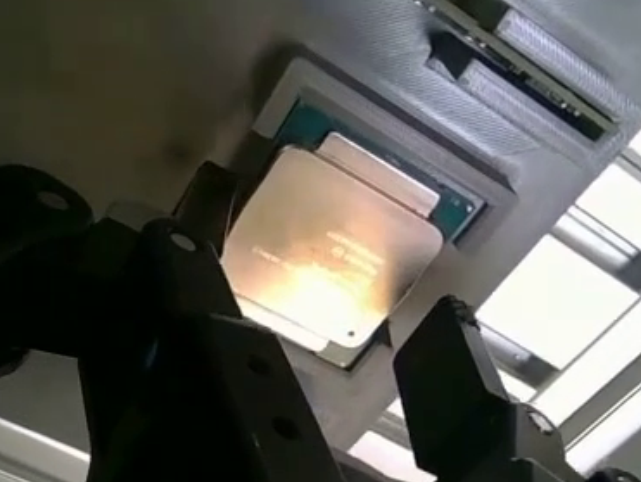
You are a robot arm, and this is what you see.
Operator: Distance of the spot at pixel column 301, row 45 from the lens in inches? A rough figure will do. Write numbers in words.
Robot: six inches
Operator: Distance of the spot at pixel column 410, row 394 from the lens in inches? A rough figure will do. Write numbers in words.
Robot: five inches
Operator: Distance of the spot at pixel column 80, row 35 from the lens in inches? A rough figure will do. Write numbers in words.
Robot: six inches
Operator: Distance of the spot at pixel column 78, row 246 from the lens in inches? A rough figure will do. Write numbers in words.
Robot: four inches
Operator: Distance of the spot at pixel column 45, row 7 from the lens in inches? A rough figure will do. Write numbers in words.
Robot: five inches
Operator: Distance of the spot at pixel column 23, row 470 from the lens in inches? A rough figure will do. Write numbers in words.
Robot: eight inches
